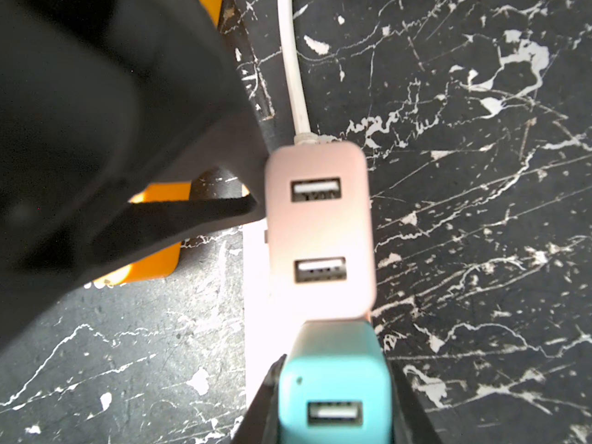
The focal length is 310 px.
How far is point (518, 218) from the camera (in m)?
0.14
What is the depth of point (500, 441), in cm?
13.5
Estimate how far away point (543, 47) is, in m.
0.15
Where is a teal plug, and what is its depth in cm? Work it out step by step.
Location: (334, 388)
Edge pixels: (278, 396), (391, 396)
Span in pixels = 391 − 278 = 113 px
Real span ≈ 2.5 cm
Depth = focal length × real span / span in pixels = 310 × 2.5 / 113 = 6.9 cm
